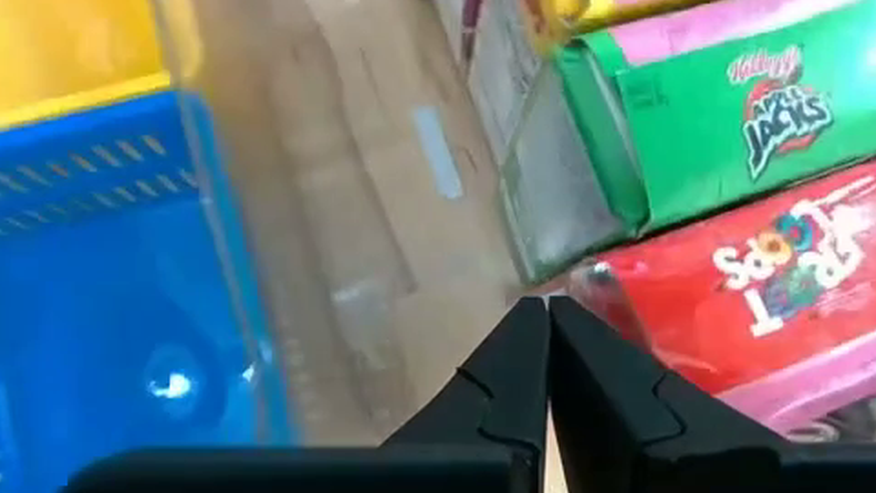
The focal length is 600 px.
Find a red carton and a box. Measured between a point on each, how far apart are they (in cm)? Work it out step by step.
Red carton: pixel (787, 302), depth ≈ 10.7 cm
Box: pixel (771, 94), depth ≈ 11.3 cm
Offset in the image plane ≈ 3.9 cm
Depth offset = 11.3 - 10.7 = 0.6 cm
Total distance = √(offset in the image plane² + depth offset²) = √(3.9² + 0.6²) = 3.9 cm
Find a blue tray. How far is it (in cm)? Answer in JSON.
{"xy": [97, 355], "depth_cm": 20.5}
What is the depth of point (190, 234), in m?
0.22
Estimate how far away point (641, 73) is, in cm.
11.1
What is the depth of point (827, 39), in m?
0.12
